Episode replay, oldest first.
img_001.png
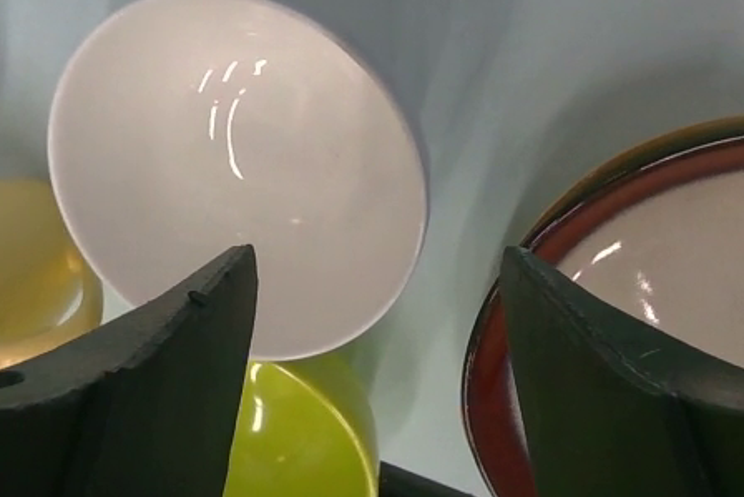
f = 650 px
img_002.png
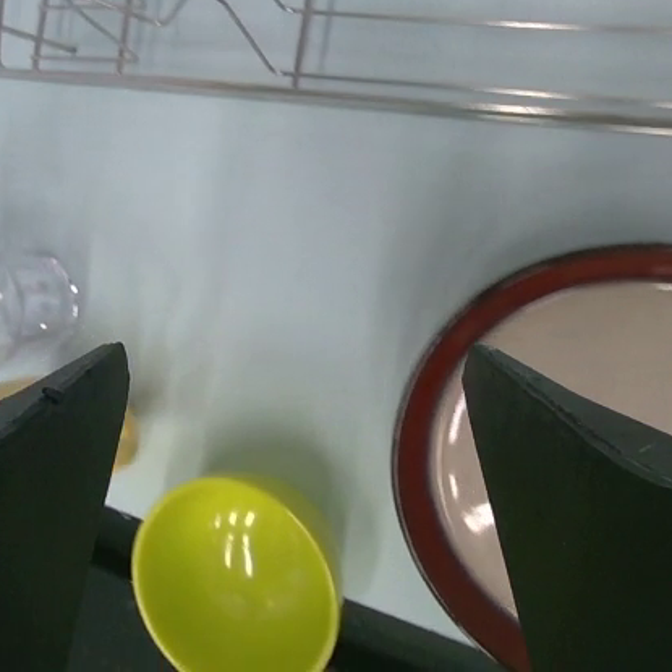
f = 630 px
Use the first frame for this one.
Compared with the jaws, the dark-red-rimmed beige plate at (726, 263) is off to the right.
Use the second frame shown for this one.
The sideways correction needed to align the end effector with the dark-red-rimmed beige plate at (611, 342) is 142 millimetres right.
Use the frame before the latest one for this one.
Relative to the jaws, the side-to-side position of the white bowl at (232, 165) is 56 millimetres left.
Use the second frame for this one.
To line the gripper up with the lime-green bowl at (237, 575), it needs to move 30 millimetres left.
